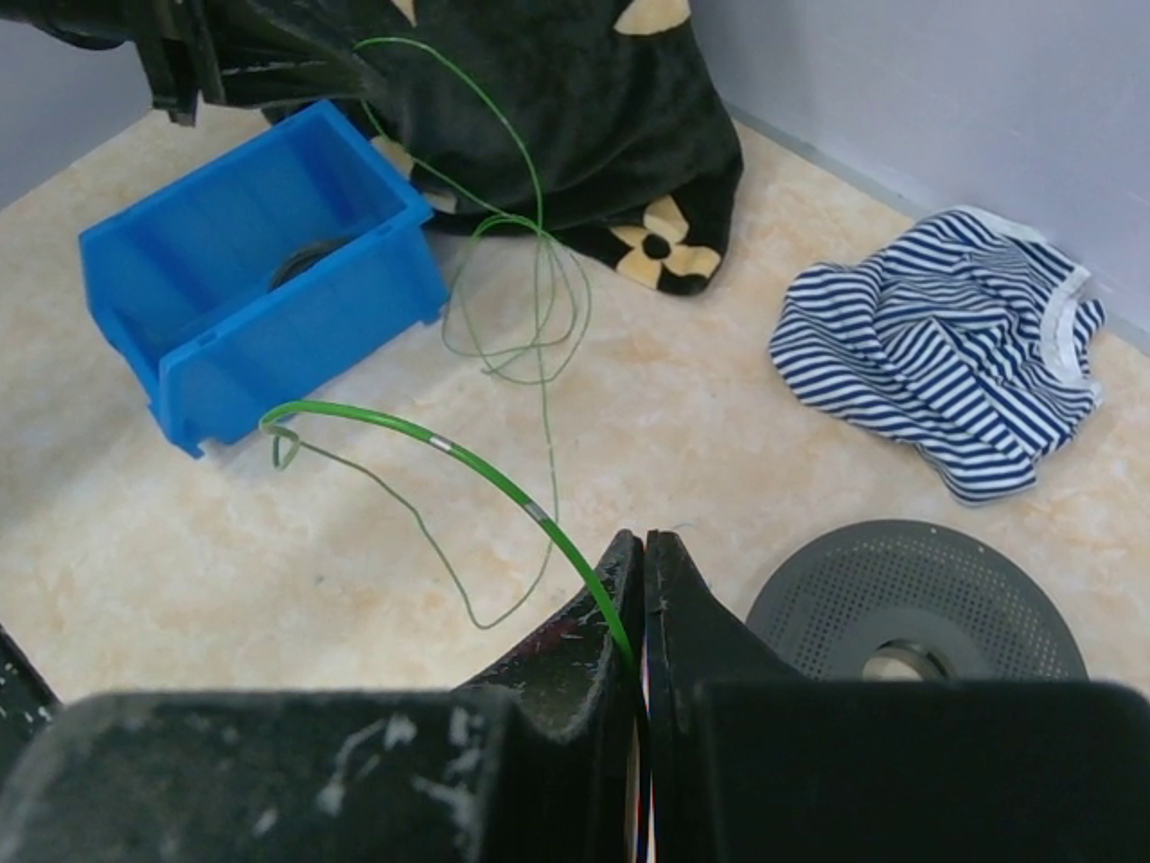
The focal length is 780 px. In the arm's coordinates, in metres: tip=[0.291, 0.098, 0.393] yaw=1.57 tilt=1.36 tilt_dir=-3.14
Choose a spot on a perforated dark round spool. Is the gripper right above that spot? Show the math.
Perforated dark round spool: at (890, 583)
Going straight down, the gripper lands at: (666, 758)
Offset right in the picture ≈ 0.134 m
Offset up in the picture ≈ 0.090 m
Picture right, in the arm's axes = (cos(yaw), sin(yaw)) = (cos(1.57), sin(1.57)) = (0.001, 1.000)
Picture up, in the arm's axes = (-sin(yaw), cos(yaw)) = (-1.000, 0.001)
Move = offset right · picture right + offset up · picture up = 0.134 · (0.001, 1.000) + 0.090 · (-1.000, 0.001) = (-0.090, 0.134) m
Target = tip + move = (0.291, 0.098) + (-0.090, 0.134) = (0.201, 0.232) m
Distance to move = √((-0.090)² + 0.134²) = 0.161 m
Lined up (within 0.02 m)? 0.161 ≥ 0.02, so no
